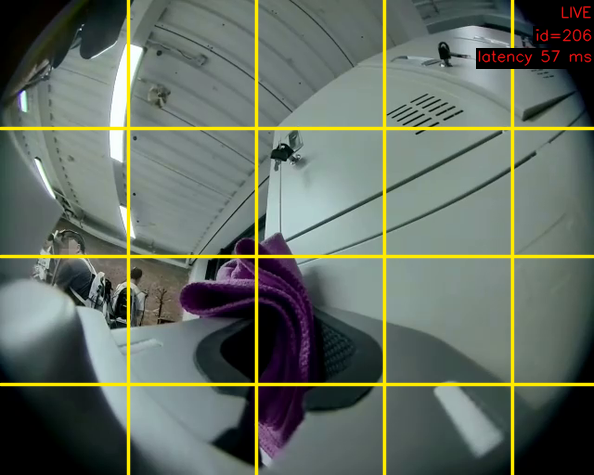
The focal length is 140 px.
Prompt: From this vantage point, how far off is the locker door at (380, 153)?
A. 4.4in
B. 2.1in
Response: A.

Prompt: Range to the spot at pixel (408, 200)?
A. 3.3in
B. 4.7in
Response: A.

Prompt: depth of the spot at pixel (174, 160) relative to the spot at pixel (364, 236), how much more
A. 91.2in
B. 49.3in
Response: B.

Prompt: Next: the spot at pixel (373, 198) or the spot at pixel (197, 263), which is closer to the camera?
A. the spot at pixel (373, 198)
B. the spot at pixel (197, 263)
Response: A.

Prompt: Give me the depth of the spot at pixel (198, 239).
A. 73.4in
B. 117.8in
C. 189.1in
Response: B.

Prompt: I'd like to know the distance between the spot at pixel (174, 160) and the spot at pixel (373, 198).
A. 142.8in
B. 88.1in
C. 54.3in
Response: B.

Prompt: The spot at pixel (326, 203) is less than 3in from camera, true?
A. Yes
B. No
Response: B.

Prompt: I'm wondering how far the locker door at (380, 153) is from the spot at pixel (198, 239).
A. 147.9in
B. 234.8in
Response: A.

